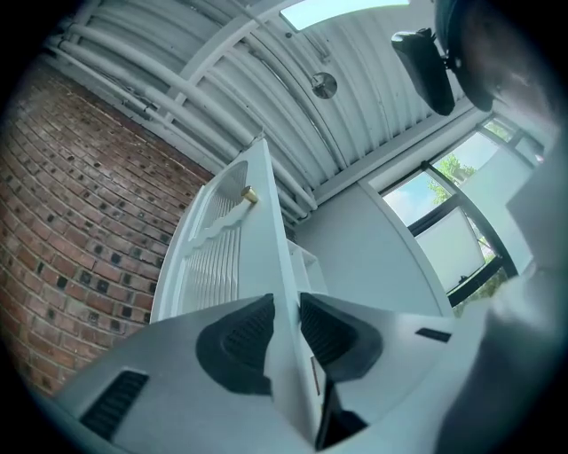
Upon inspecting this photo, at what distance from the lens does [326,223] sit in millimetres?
1584

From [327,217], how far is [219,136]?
139.8 centimetres

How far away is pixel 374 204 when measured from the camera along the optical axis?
4.265 feet

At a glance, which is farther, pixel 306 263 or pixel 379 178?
pixel 379 178

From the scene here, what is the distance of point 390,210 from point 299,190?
0.962 meters

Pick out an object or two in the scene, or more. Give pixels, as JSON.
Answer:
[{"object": "open cabinet door", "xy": [222, 258]}]

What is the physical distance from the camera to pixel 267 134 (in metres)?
1.209

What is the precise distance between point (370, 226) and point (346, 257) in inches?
15.92

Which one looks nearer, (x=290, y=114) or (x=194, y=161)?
(x=194, y=161)

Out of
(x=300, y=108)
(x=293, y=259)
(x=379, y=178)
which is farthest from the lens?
(x=379, y=178)

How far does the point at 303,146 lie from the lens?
1.377 m

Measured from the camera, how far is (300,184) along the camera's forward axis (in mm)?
1780

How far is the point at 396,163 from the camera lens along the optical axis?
128.1 cm

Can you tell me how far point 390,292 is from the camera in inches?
34.34

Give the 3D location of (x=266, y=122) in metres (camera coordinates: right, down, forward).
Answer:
(-0.177, -1.028, 1.115)

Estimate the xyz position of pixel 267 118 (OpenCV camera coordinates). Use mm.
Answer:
(-166, -1055, 1080)

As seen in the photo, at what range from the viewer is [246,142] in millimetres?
896

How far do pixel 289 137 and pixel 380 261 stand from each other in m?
1.519
